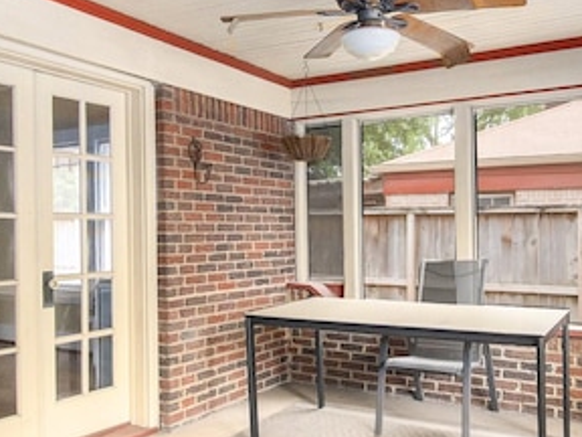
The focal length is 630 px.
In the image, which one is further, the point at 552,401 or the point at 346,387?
the point at 346,387

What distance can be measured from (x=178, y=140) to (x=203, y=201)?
0.45m

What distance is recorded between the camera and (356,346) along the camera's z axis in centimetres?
485

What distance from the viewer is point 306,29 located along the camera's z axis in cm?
389

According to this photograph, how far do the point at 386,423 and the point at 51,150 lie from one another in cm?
260

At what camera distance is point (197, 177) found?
4.25 metres

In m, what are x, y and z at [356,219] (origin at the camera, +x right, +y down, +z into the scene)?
(0.52, 0.01, 5.03)

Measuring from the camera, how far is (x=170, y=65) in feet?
13.3

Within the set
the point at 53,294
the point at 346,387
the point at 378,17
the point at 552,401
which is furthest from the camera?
the point at 346,387

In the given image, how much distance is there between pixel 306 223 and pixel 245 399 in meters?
1.54

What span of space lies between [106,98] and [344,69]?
6.30 ft

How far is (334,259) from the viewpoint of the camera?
206 inches

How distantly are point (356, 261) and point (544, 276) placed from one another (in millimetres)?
1398

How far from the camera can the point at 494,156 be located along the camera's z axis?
4.78 meters

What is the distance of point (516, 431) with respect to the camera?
3.77 meters

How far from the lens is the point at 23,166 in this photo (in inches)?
132

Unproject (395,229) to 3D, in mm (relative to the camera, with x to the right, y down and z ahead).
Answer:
(833, 91, 5045)

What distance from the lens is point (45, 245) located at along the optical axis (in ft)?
11.3

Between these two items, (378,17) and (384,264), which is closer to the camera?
(378,17)

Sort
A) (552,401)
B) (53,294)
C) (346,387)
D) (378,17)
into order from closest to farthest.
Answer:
(378,17) < (53,294) < (552,401) < (346,387)

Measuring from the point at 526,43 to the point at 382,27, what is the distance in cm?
193

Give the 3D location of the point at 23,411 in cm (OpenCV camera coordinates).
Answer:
(-142, 102, 334)
